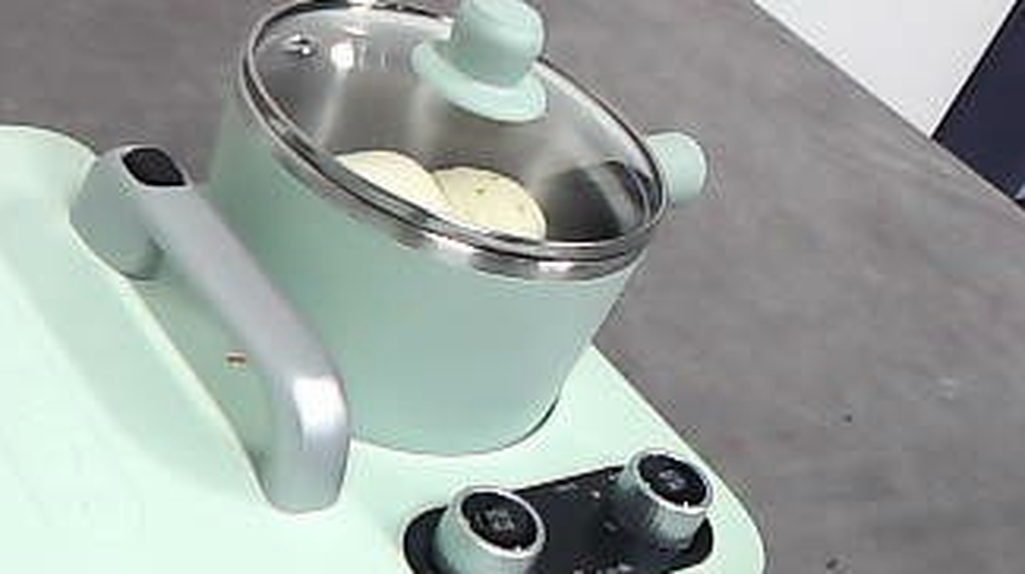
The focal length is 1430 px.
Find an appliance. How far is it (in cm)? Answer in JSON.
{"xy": [33, 496], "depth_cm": 37.9}
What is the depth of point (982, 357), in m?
0.836
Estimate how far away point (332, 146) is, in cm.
52.2
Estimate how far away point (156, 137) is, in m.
0.706
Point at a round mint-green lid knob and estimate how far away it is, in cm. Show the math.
Location: (480, 70)
Endpoints: (414, 56), (537, 56)
Size in the image = 537 - 414 = 123 px
Actual size ≈ 4.2 cm
Depth = focal length * actual size / size in the image = 1430 * 4.2 / 123 = 48.8 cm
